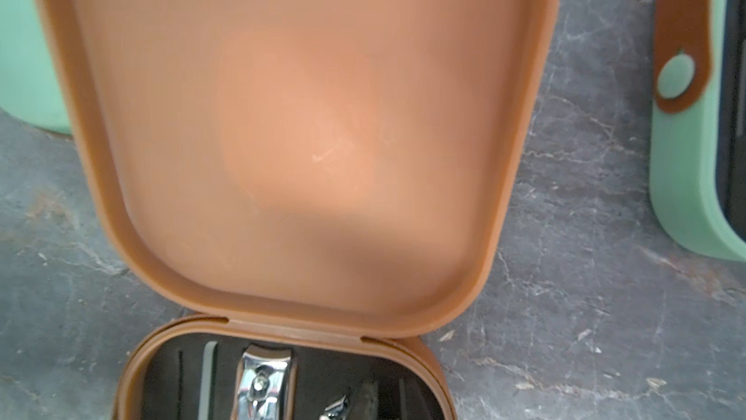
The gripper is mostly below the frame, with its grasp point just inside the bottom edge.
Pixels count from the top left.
| forward reach from the jaw tips to the brown case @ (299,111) (centimeters) | 2 |
| the small brown-handled clipper @ (266,372) horizontal side vs hand | left |
| Vertical gripper aim correction toward the brown case (wrist cam) | up |
